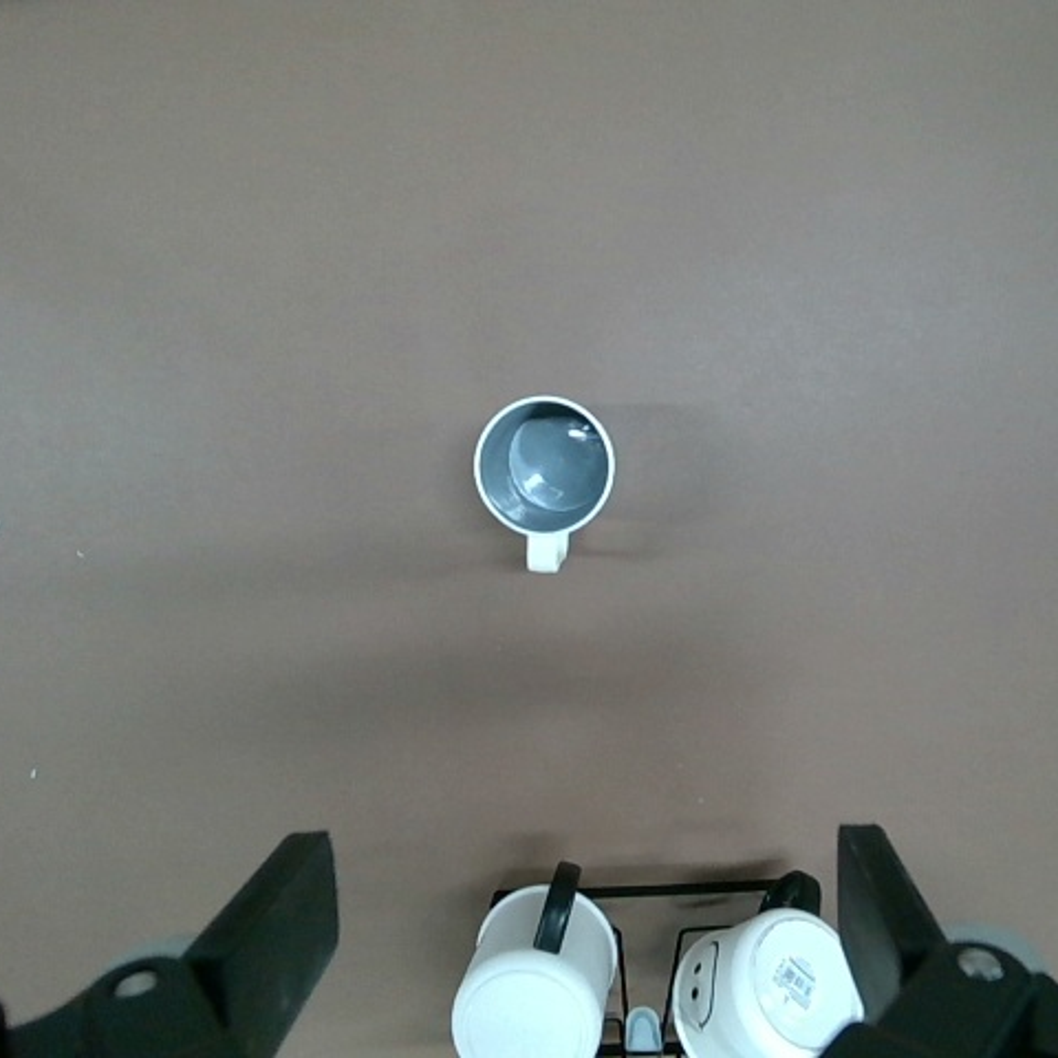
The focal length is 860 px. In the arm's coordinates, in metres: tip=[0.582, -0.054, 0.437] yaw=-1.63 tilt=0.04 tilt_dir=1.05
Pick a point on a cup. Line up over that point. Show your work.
Cup: at (543, 461)
Spot straight below the gripper: (647, 555)
Error right in the image ≈ -0.070 m
Error up in the image ≈ 0.067 m
Image right, in the arm's axes = (cos(yaw), sin(yaw)) = (cos(-1.63), sin(-1.63)) = (-0.059, -0.998)
Image up, in the arm's axes = (-sin(yaw), cos(yaw)) = (0.998, -0.059)
Move = error right × image right + error up × image up = -0.070 × (-0.059, -0.998) + 0.067 × (0.998, -0.059) = (0.071, 0.066) m
New position = tip + move = (0.582, -0.054) + (0.071, 0.066) = (0.653, 0.012) m
Distance to move = √(0.071² + 0.066²) = 0.097 m
Lined up already (within 0.02 m)? 0.097 ≥ 0.02, so no
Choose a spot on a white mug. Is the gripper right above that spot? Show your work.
White mug: at (763, 990)
Spot straight below the gripper: (647, 555)
Error right in the image ≈ 0.066 m
Error up in the image ≈ -0.223 m
Image right, in the arm's axes = (cos(yaw), sin(yaw)) = (cos(-1.63), sin(-1.63)) = (-0.059, -0.998)
Image up, in the arm's axes = (-sin(yaw), cos(yaw)) = (0.998, -0.059)
Move = error right × image right + error up × image up = 0.066 × (-0.059, -0.998) + (-0.223) × (0.998, -0.059) = (-0.226, -0.053) m
New position = tip + move = (0.582, -0.054) + (-0.226, -0.053) = (0.356, -0.107) m
Distance to move = √((-0.226)² + (-0.053)²) = 0.232 m
Lined up (within 0.02 m)? 0.232 ≥ 0.02, so no
